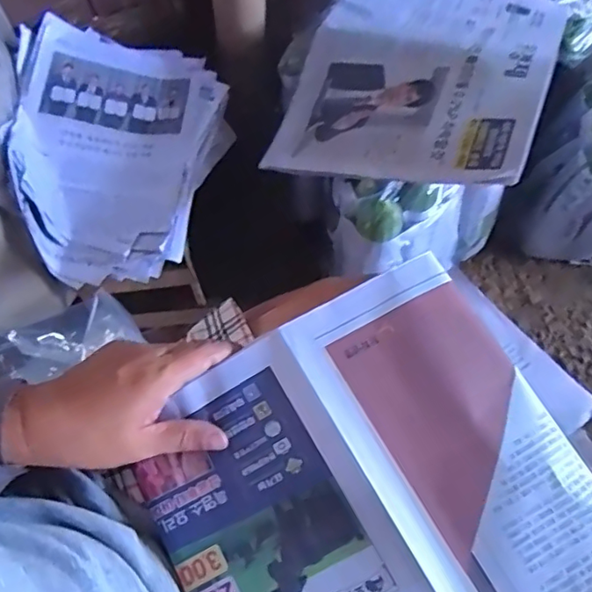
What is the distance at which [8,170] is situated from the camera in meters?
0.577

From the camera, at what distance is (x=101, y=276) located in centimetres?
61.9

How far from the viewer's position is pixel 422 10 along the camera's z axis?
29.40 inches

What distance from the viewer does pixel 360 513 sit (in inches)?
13.44

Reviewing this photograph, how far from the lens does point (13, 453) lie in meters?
0.316

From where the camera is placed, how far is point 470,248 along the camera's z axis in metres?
0.791

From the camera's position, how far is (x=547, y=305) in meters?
0.819

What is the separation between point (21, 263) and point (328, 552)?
19.37 inches

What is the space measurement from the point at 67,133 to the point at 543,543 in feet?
2.145

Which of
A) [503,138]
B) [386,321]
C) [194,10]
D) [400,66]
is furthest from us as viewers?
[194,10]

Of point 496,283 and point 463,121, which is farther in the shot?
point 496,283

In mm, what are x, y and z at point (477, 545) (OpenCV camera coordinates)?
(110, 151, 334)

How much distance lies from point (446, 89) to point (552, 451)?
16.13 inches

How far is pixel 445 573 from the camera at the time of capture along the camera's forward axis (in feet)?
1.081

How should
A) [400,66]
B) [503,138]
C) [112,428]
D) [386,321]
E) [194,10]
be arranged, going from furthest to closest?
[194,10]
[400,66]
[503,138]
[386,321]
[112,428]

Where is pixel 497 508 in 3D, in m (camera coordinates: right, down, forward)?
(0.123, 0.131, 0.340)

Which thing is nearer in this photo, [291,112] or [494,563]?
[494,563]

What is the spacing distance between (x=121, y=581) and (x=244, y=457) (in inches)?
4.04

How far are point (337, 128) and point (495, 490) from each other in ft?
1.411

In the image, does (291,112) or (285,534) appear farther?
(291,112)

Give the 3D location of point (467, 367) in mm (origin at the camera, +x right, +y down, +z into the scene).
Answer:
(112, 48, 369)

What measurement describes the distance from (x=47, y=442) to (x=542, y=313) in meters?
0.703

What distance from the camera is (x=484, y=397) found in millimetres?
363
